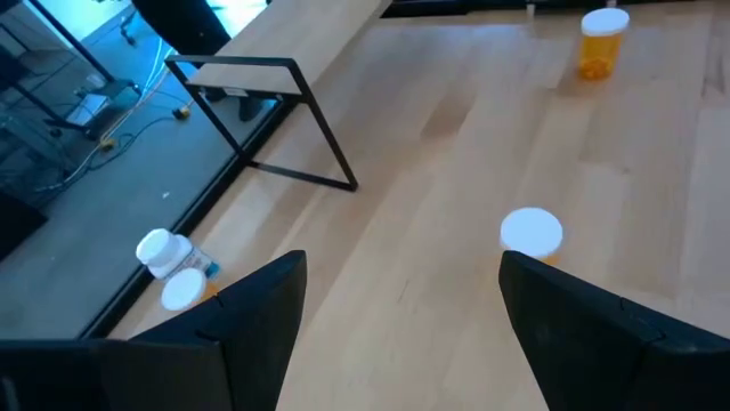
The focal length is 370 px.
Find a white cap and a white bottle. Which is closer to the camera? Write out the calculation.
White cap: at (530, 232), depth: about 28.7 cm
White bottle: at (168, 252), depth: about 39.0 cm
Comparison: 28.7 < 39.0
Closer: white cap
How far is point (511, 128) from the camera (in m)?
0.45
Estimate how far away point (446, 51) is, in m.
0.58
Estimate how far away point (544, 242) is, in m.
0.28
